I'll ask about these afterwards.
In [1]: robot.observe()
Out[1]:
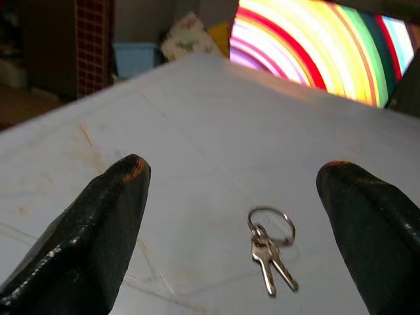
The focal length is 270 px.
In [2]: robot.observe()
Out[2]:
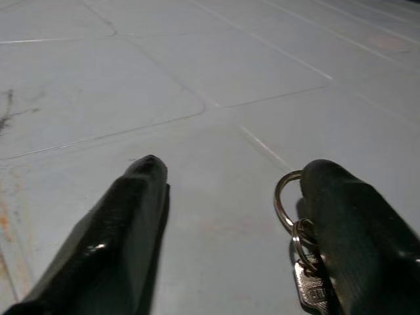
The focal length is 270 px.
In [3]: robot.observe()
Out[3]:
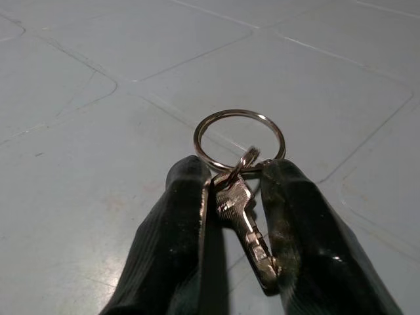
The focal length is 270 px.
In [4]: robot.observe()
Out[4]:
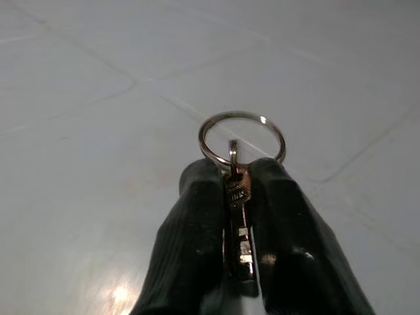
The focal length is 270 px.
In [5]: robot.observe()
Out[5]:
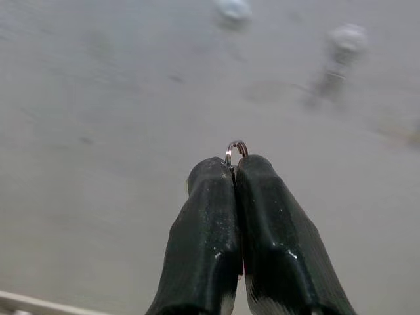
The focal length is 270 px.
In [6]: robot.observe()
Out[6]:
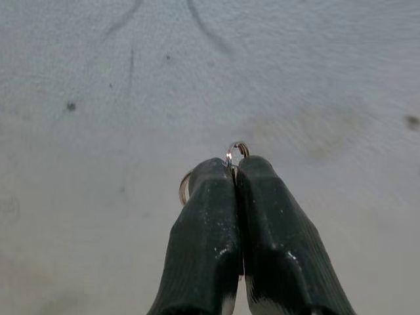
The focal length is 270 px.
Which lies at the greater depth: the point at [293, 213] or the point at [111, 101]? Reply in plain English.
Of the point at [293, 213] and the point at [111, 101], the more distant from the viewpoint is the point at [111, 101].
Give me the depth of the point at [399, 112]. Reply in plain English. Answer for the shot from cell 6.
The camera is separated from the point at [399, 112] by 6.6 inches.
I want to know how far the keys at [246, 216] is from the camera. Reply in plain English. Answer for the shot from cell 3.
The camera sees the keys at [246, 216] at a depth of 3.6 inches.
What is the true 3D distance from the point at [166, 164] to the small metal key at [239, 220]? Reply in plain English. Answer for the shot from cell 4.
The vector from the point at [166, 164] to the small metal key at [239, 220] has a length of 1.9 inches.
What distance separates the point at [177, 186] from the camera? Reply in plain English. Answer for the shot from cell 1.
From where the picture was taken, the point at [177, 186] is about 9.0 inches away.
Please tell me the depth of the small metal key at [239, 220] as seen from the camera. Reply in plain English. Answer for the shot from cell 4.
The small metal key at [239, 220] appears at a camera distance of 3.4 inches.
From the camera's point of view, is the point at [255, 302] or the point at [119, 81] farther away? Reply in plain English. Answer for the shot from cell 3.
Of the point at [119, 81] and the point at [255, 302], the camera is farther from the point at [119, 81].
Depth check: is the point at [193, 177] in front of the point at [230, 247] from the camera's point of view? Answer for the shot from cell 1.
No.
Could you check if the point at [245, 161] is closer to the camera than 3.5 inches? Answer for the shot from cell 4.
No.
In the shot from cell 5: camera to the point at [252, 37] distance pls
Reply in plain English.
The photo places the point at [252, 37] at a depth of 19.8 inches.
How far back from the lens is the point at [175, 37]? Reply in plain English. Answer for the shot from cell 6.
The camera sees the point at [175, 37] at a depth of 7.2 inches.
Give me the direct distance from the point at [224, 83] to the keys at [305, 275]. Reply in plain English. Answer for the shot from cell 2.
distance from the point at [224, 83] to the keys at [305, 275] is roughly 5.3 inches
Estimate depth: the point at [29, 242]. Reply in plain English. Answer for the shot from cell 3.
The point at [29, 242] sits 3.7 inches from the camera.
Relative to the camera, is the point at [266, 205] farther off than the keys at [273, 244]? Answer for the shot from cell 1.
Yes.
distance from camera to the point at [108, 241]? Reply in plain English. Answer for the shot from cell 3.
The point at [108, 241] lies at roughly 3.7 inches from the camera.
